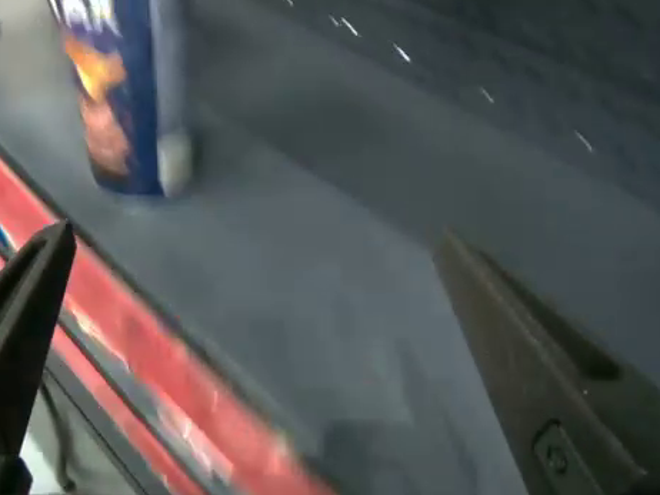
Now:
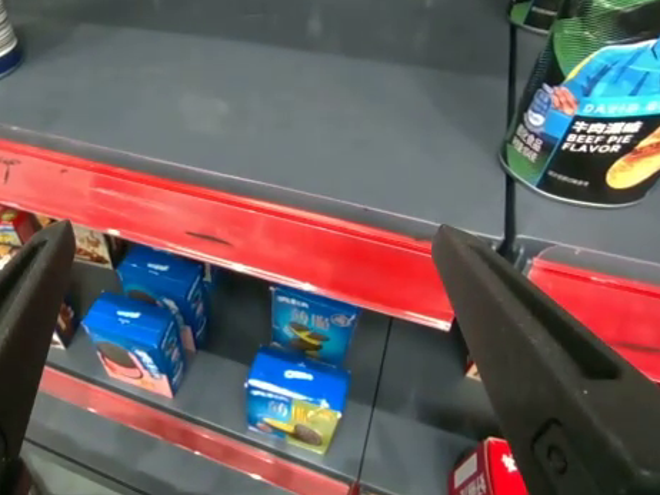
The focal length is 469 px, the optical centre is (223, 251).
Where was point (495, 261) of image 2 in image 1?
on the gripper
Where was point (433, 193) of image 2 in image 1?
out of view
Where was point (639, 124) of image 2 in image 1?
out of view
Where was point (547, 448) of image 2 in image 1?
on the gripper
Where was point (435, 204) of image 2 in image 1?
out of view
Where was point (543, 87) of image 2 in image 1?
out of view
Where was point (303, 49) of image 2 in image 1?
hidden
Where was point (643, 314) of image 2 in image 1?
out of view
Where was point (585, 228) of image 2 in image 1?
out of view
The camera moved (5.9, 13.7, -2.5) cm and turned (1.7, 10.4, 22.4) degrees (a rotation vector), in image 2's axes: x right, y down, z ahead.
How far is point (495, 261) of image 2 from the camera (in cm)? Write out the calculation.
Match in image 1: it moves with the camera, so can't triangulate
Depth ≈ 10.3 cm
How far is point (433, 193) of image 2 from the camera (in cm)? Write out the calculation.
Match in image 1: out of view, so can't triangulate
Depth ≈ 22.7 cm
